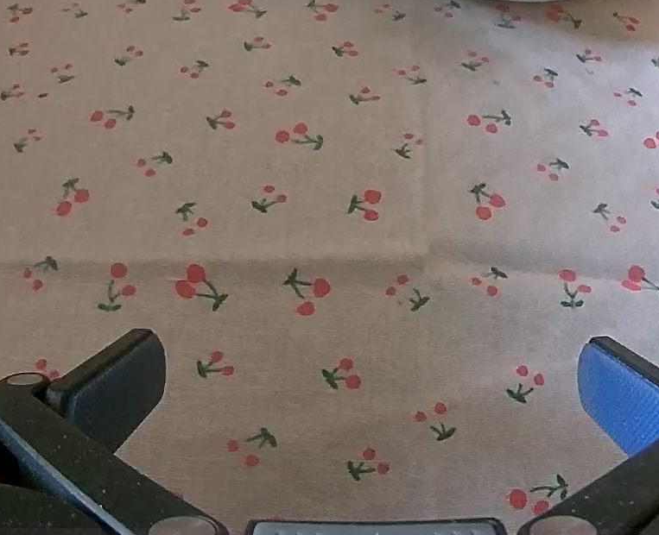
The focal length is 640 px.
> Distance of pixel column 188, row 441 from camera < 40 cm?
yes
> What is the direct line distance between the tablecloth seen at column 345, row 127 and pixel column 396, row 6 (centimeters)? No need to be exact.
9
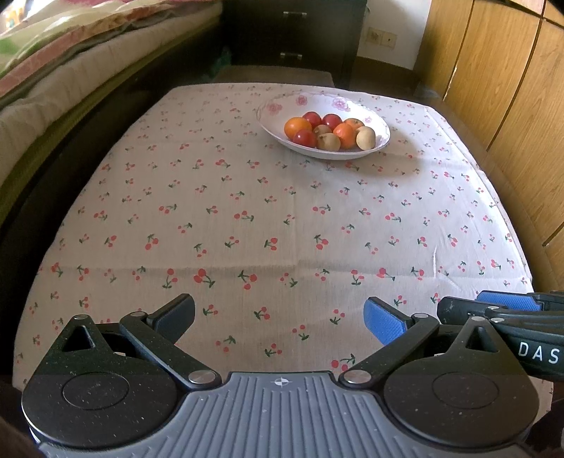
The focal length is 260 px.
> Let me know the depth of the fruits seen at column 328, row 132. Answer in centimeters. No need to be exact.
32
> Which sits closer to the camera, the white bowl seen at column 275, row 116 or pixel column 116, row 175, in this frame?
pixel column 116, row 175
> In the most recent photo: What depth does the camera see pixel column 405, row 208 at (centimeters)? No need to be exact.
29
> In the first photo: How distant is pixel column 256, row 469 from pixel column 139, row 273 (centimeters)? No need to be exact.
8
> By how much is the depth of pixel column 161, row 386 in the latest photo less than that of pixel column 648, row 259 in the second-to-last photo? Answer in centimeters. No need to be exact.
18
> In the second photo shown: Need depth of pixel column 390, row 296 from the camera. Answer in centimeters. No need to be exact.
22
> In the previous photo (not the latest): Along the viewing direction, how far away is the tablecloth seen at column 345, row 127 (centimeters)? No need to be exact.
26
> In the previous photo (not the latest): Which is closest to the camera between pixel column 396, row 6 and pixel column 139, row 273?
pixel column 139, row 273
